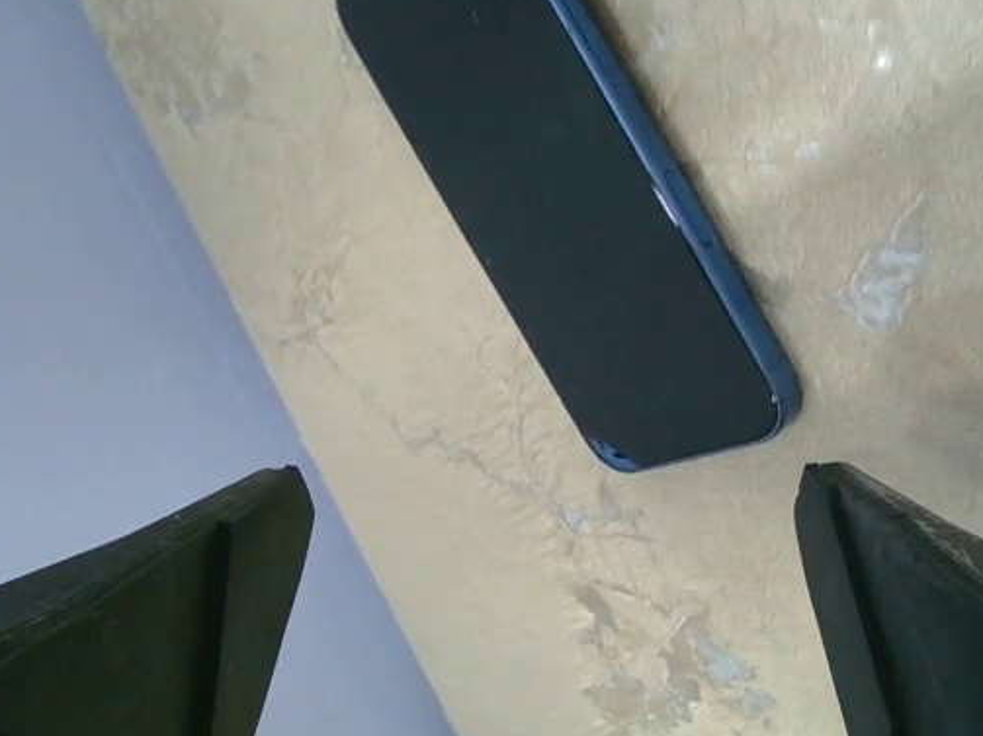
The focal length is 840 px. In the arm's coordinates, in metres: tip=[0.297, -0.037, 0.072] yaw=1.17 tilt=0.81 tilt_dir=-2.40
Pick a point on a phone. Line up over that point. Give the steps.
Phone: at (544, 155)
Where the gripper would land: (721, 375)
Error right in the image ≈ -0.051 m
Error up in the image ≈ 0.037 m
Image right, in the arm's axes = (cos(yaw), sin(yaw)) = (cos(1.17), sin(1.17)) = (0.390, 0.921)
Image up, in the arm's axes = (-sin(yaw), cos(yaw)) = (-0.921, 0.390)
Move = error right × image right + error up × image up = -0.051 × (0.390, 0.921) + 0.037 × (-0.921, 0.390) = (-0.054, -0.033) m
Target = tip + move = (0.297, -0.037) + (-0.054, -0.033) = (0.243, -0.070) m
Length of the move = √((-0.054)² + (-0.033)²) = 0.063 m
Already lined up (within 0.02 m)? 0.063 ≥ 0.02, so no
